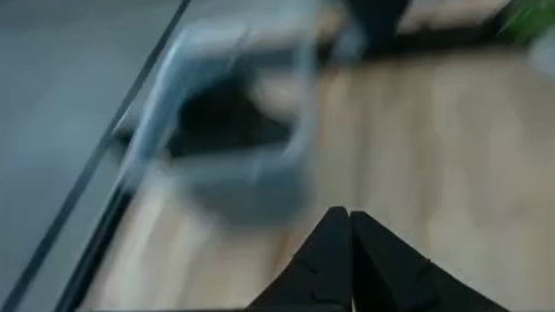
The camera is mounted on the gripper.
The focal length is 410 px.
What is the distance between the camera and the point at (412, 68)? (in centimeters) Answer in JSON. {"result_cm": 59.3}
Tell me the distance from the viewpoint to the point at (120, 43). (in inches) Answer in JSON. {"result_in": 108.7}
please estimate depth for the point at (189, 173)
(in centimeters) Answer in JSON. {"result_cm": 40.7}
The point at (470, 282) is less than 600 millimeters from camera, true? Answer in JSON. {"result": true}
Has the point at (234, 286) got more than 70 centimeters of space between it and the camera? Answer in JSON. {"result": false}
